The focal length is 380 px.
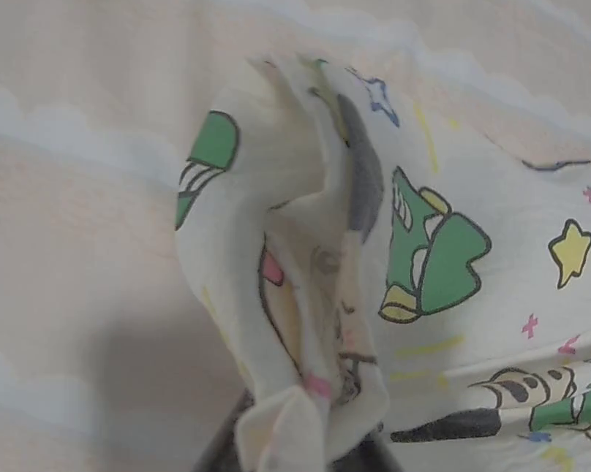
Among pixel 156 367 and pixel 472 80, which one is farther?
pixel 472 80

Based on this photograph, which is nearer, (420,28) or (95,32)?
(95,32)

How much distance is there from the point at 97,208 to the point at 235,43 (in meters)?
0.073

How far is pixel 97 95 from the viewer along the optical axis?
0.356ft

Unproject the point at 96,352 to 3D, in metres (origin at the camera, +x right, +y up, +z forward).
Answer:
(-0.056, -0.034, 0.100)

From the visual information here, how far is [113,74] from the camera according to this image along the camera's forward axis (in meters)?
0.110

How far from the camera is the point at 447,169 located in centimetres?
12.1

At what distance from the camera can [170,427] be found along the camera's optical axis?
0.334 feet

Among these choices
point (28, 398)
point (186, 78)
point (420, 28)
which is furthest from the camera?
point (420, 28)

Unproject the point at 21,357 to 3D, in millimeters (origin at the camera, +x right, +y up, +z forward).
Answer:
(-79, -38, 95)

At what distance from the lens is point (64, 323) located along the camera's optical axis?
0.325 ft

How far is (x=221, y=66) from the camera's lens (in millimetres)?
119

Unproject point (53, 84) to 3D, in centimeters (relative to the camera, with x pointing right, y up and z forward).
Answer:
(-8.0, 4.8, 10.5)

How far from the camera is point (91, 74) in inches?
4.27

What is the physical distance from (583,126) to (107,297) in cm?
21.9

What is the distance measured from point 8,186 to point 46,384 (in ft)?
0.197

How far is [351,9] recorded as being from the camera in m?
0.135

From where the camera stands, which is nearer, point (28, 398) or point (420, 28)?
point (28, 398)

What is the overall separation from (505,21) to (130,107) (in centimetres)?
17.9

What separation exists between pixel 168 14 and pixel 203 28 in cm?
1.4

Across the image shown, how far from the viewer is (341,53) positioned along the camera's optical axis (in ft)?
0.429

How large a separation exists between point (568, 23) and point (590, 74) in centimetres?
3.6

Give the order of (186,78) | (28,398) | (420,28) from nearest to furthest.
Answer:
(28,398) < (186,78) < (420,28)
